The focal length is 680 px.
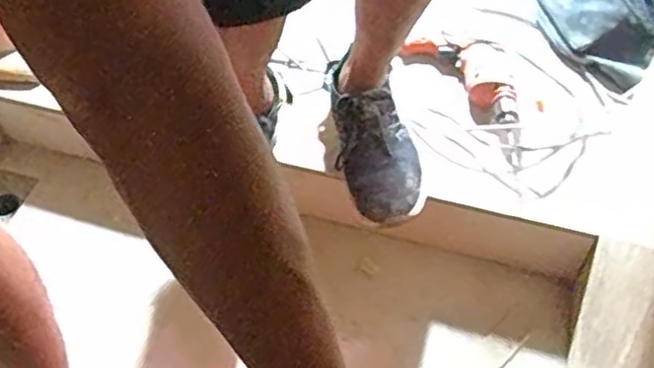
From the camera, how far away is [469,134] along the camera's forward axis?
39.32 inches

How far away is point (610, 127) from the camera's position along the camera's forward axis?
3.360 ft

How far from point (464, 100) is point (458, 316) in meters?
0.331

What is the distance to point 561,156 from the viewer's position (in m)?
1.007

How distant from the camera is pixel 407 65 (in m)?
1.103

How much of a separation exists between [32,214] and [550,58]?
870mm

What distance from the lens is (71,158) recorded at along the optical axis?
112.3cm

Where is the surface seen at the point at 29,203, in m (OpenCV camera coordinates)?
(-0.481, 0.031, 1.100)

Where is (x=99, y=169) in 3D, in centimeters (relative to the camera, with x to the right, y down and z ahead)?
(-37.6, -2.5, 112.0)

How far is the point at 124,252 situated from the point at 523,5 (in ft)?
2.542

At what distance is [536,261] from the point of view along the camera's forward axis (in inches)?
38.50

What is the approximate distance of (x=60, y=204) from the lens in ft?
3.726

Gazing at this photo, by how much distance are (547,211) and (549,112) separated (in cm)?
17.0

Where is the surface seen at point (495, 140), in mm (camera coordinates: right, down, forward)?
(247, -64, 982)

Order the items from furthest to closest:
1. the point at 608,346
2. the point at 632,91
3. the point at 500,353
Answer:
1. the point at 632,91
2. the point at 500,353
3. the point at 608,346

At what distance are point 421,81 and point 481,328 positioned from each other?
0.391m

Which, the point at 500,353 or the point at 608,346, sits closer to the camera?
the point at 608,346

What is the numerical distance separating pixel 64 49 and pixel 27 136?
3.116 feet

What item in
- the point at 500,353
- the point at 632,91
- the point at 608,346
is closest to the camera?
the point at 608,346

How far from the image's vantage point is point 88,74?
25.7 centimetres

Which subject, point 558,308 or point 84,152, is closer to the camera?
point 558,308

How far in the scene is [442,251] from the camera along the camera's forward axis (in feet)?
3.361
